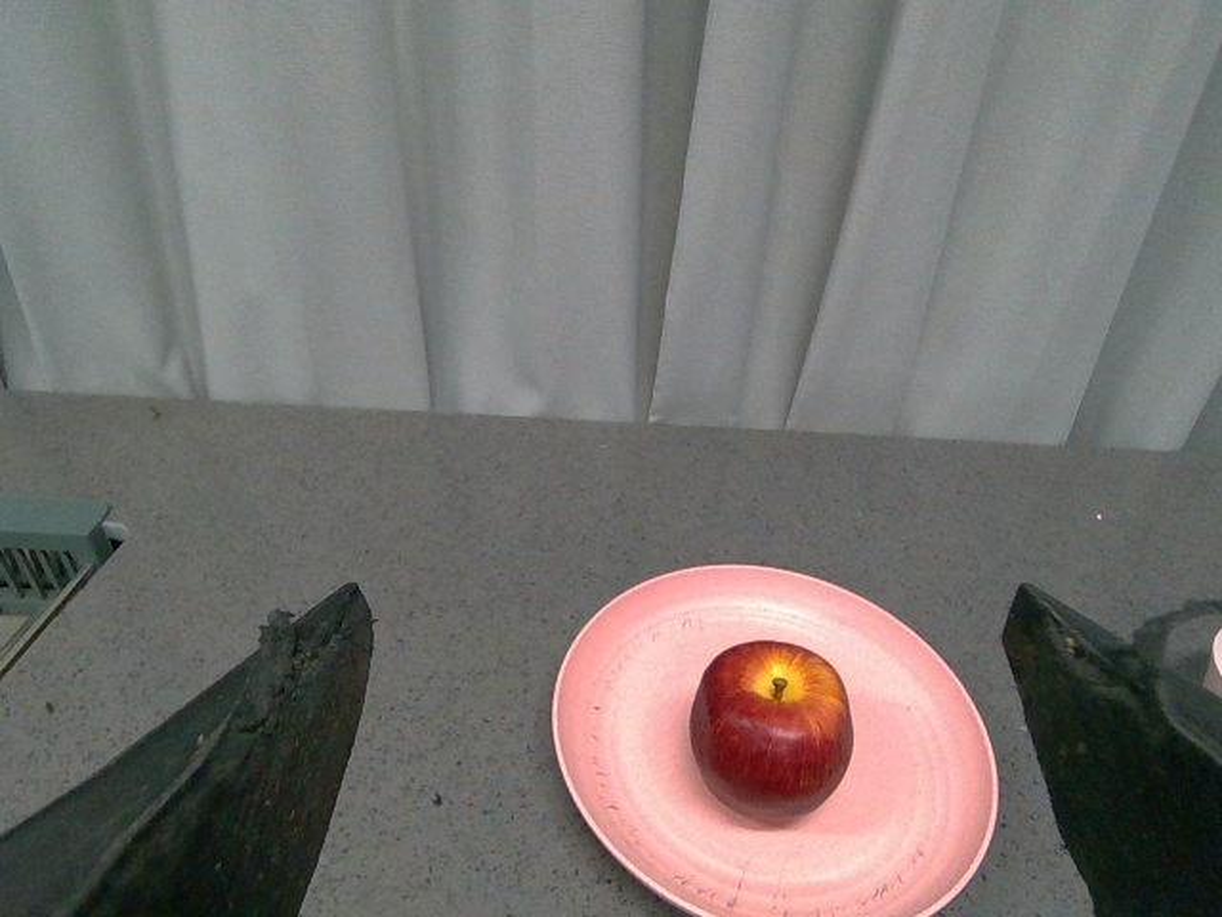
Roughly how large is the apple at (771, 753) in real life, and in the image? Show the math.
Real span ~ 8.2 cm
Edges: (771, 640), (771, 820)
Span in the image = 820 - 640 = 180 px
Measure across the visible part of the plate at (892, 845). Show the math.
Real span ~ 22.6 cm
Edges: (556, 741), (990, 741)
Span in the image = 990 - 556 = 434 px
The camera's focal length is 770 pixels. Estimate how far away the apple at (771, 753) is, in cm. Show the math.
Distance = focal length * real span / span in the image = 770 * 8.2 / 180 = 35.1 cm
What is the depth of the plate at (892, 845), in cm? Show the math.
Distance = focal length * real span / span in the image = 770 * 22.6 / 434 = 40.1 cm
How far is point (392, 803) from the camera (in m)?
0.377
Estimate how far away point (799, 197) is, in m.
0.600
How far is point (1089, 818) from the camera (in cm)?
8.4
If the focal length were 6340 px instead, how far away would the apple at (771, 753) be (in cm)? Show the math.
Distance = focal length * real span / span in the image = 6340 * 8.2 / 180 = 288.8 cm
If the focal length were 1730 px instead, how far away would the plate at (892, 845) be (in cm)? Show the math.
Distance = focal length * real span / span in the image = 1730 * 22.6 / 434 = 90.1 cm
